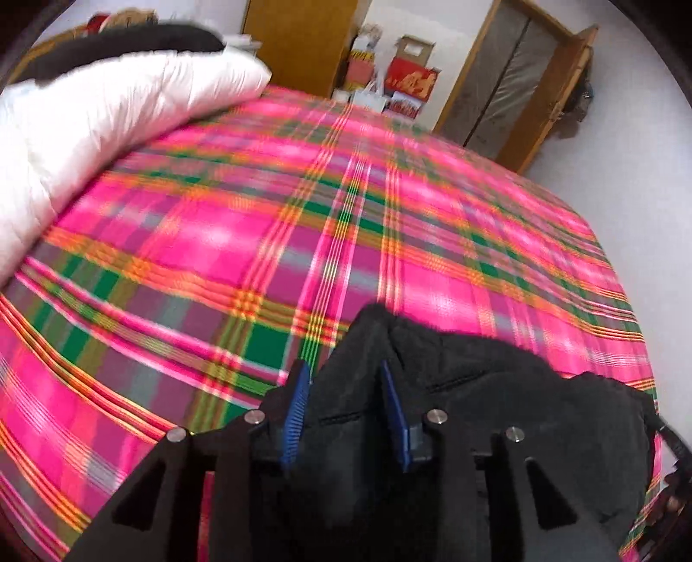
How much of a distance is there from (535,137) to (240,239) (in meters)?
2.23

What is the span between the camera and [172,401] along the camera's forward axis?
0.555ft

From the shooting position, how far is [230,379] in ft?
0.64

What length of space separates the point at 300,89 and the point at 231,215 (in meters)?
1.93

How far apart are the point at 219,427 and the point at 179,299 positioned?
0.12 metres

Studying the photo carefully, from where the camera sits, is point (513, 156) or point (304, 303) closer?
point (304, 303)

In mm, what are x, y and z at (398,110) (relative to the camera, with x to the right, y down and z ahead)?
(484, -1591, 1829)

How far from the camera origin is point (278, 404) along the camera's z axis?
87mm

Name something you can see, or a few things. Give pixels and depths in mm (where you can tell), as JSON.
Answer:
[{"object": "red box", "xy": [411, 80], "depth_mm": 1619}, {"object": "wardrobe", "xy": [299, 41]}]

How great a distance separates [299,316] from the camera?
0.807 ft

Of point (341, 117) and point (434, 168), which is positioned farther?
point (341, 117)

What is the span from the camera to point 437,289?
314mm

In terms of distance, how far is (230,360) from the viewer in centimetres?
20.3

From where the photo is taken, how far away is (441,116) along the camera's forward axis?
1950mm

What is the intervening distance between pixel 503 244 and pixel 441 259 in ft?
0.65

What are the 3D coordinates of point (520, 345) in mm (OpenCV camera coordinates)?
(241, 66, 296)

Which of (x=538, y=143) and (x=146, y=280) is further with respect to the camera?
(x=538, y=143)

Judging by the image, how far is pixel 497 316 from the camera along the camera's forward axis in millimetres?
316
